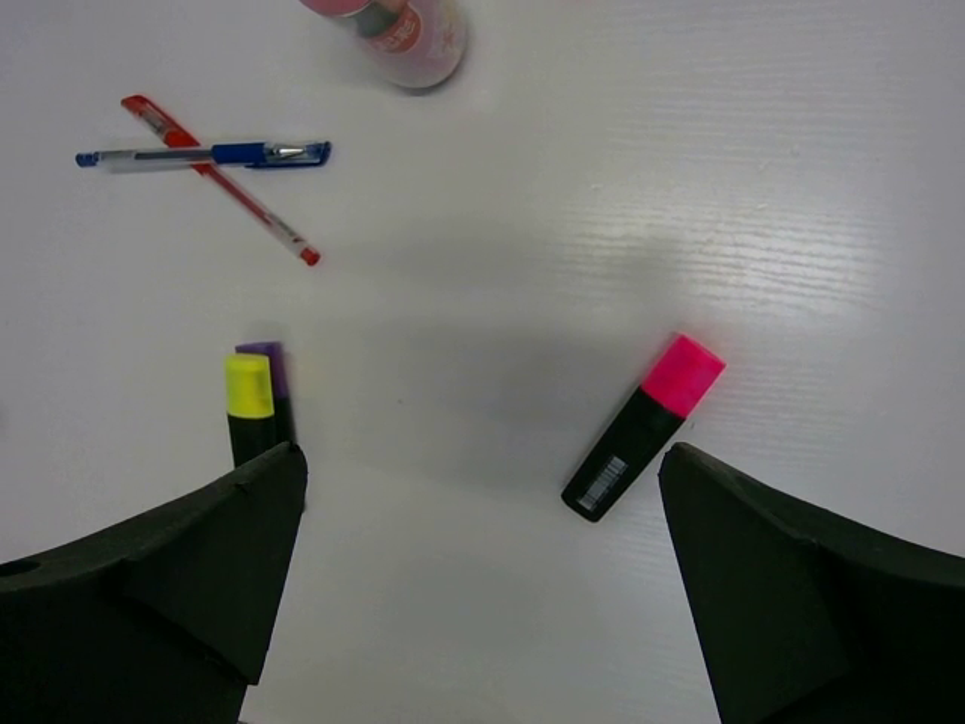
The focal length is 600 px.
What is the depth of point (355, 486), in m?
0.349
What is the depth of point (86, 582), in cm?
6.8
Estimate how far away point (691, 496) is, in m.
0.127
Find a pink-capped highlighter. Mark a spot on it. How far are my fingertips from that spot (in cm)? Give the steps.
Where the fingertips would meet: at (482, 455), depth: about 14.9 cm
Pink-capped highlighter: at (641, 427), depth: about 28.7 cm
Forward = object depth - fingertip depth = 28.7 - 14.9 = 13.8 cm
Right of the fingertips: about 7.4 cm
Down from the fingertips: about 0.7 cm
Total distance = sqrt(forward^2 + right^2 + down^2) = sqrt(13.8^2 + 7.4^2 + 0.7^2) = 15.7 cm
